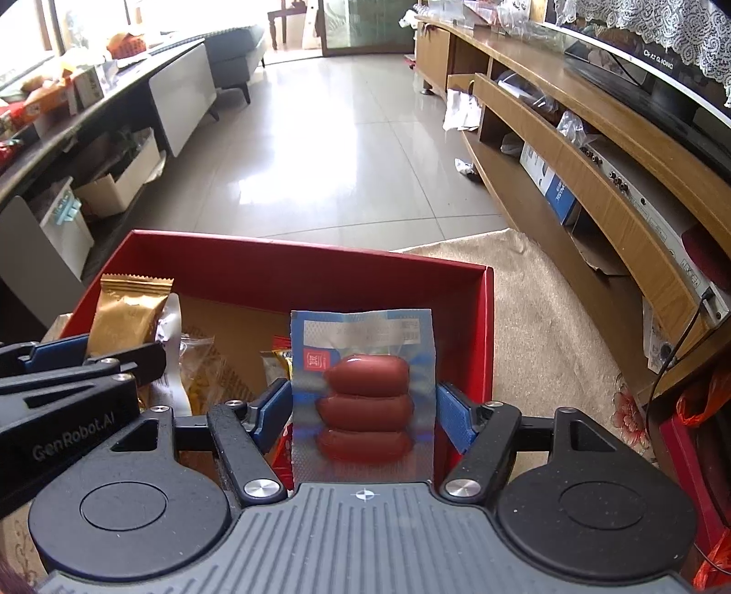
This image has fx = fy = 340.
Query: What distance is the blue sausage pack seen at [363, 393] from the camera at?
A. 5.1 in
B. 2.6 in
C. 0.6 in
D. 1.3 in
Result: A. 5.1 in
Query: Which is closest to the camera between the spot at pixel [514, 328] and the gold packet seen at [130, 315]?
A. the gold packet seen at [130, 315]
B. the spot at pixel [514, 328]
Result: A. the gold packet seen at [130, 315]
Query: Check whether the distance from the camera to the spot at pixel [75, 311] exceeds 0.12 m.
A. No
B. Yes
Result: B. Yes
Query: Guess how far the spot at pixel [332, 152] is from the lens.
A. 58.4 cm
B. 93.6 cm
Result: B. 93.6 cm
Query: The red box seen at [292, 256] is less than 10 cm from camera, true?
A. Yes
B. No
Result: B. No
